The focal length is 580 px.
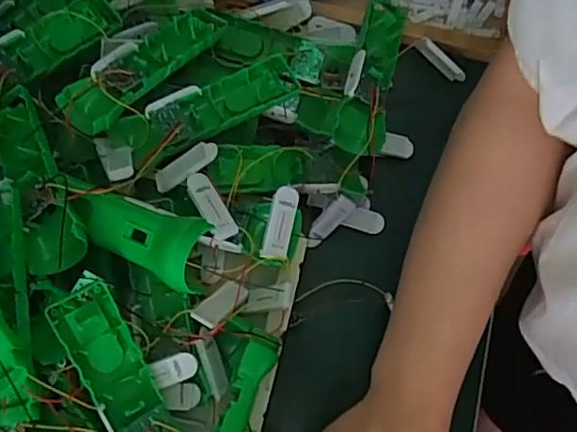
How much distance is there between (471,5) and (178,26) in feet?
0.912

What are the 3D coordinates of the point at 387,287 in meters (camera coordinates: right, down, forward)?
(0.086, 0.063, 0.506)

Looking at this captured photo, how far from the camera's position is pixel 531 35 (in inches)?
10.70

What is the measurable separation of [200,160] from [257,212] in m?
0.060

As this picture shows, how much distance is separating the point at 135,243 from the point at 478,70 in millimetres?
362

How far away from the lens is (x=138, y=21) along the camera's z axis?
0.496 meters

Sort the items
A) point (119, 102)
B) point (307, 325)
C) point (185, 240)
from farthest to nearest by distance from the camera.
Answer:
point (307, 325)
point (119, 102)
point (185, 240)

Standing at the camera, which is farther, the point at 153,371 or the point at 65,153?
the point at 65,153

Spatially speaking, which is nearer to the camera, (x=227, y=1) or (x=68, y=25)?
(x=68, y=25)

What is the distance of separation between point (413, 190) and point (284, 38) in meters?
0.178

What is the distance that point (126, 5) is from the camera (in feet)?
1.670

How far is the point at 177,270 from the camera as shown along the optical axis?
1.259 ft

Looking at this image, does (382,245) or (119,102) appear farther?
(382,245)

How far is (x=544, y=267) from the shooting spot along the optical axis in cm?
30.7

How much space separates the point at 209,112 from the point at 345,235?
160 millimetres

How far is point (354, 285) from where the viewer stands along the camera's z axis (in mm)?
508

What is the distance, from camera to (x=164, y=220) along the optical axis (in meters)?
0.390

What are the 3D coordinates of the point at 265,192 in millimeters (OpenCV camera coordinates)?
(-19, -19, 471)

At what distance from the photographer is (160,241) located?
38.7 cm

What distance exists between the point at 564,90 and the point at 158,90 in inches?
12.20

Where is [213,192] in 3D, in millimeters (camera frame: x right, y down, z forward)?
(-57, -18, 443)

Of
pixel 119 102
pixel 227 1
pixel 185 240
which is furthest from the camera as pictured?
pixel 227 1

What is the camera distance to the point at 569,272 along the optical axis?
0.285 meters
